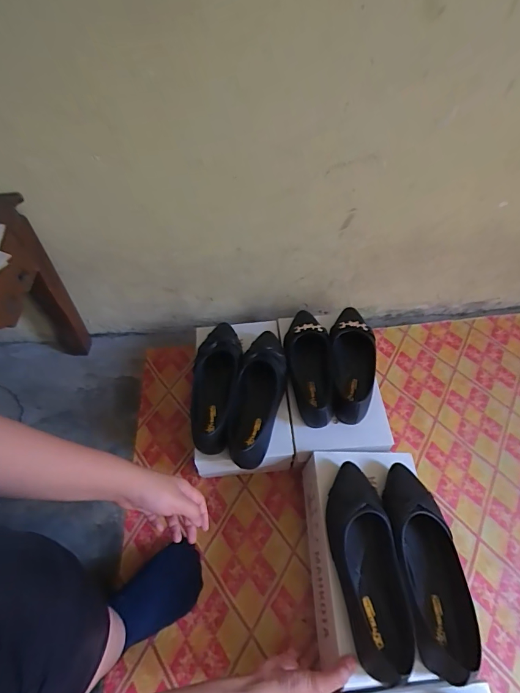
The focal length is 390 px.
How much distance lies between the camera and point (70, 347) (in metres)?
0.841

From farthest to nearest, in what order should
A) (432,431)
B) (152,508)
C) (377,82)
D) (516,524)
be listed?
(432,431)
(516,524)
(377,82)
(152,508)

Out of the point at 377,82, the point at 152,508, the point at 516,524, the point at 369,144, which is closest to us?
the point at 152,508

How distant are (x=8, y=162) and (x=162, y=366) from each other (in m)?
0.451

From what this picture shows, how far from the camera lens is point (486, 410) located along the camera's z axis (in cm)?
77.2

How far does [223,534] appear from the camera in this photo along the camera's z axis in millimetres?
656

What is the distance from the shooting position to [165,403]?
2.610 ft

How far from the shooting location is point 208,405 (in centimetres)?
67.7

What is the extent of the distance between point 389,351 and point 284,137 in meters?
0.502

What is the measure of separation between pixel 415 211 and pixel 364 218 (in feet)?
0.293

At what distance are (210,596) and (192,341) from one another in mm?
507

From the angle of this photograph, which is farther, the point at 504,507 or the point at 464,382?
the point at 464,382

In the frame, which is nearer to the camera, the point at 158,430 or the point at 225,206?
the point at 225,206

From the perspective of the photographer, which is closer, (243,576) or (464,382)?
(243,576)

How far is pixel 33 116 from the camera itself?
0.481 meters

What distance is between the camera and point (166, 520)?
1.713 feet

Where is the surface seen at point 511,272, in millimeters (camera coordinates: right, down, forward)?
(533, -156, 821)

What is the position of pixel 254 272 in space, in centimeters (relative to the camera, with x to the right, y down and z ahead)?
(-1.2, -14.7, 76.6)

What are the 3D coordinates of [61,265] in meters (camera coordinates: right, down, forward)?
(-0.357, -0.146, 0.699)

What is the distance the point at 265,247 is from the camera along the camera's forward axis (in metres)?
0.715

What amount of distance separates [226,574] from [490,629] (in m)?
0.400

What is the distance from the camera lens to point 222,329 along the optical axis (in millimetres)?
731

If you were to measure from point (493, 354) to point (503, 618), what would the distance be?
1.617 ft
